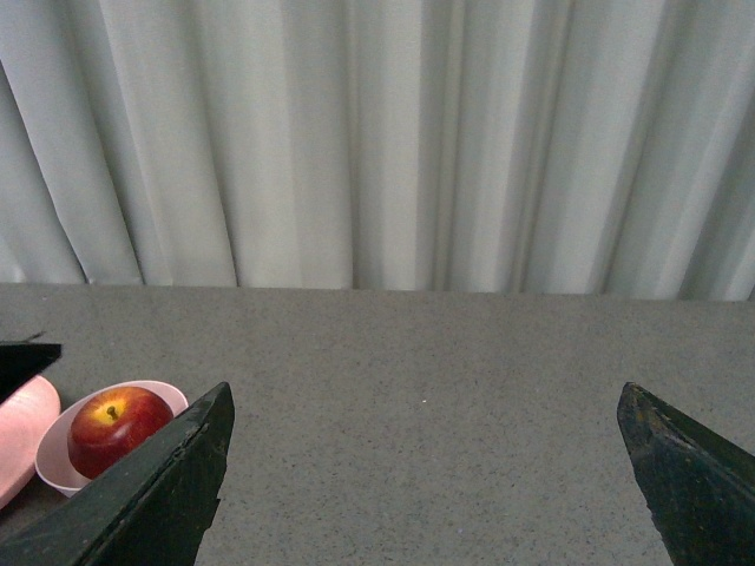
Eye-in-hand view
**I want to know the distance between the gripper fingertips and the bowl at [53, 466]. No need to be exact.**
43 cm

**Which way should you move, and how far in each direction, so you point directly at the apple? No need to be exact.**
21 cm to the left; 20 cm down

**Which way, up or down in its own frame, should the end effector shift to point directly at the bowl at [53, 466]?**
down

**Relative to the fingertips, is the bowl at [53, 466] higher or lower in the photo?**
lower

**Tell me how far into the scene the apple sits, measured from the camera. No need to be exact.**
37 cm

